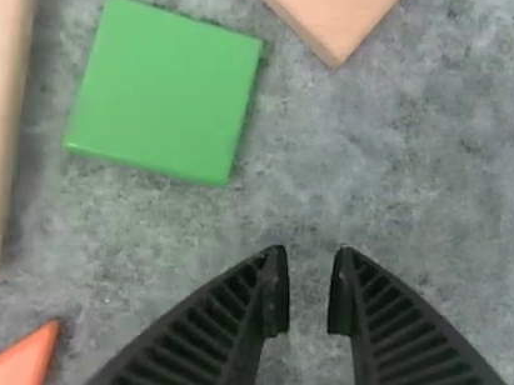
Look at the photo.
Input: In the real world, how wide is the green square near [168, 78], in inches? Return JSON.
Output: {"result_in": 1.3}
